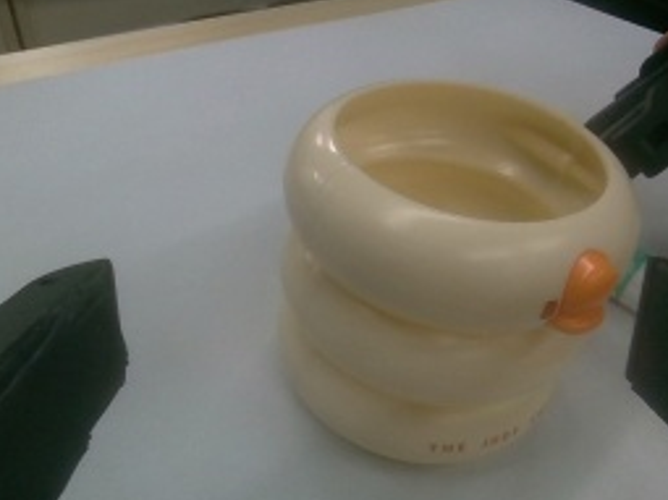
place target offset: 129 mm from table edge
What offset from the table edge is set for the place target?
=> The place target offset is 129 mm.
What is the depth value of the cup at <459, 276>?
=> 5.3 inches
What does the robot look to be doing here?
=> It looks to be lining up to grasp something on the table.
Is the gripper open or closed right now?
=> The gripper is open.
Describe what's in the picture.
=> A cream, ring-shaped plastic container with an orange bill-like piece sits on a pale tabletop, with dark gripper fingers at the edges of the view.
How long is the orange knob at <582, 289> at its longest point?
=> 0.8 inches
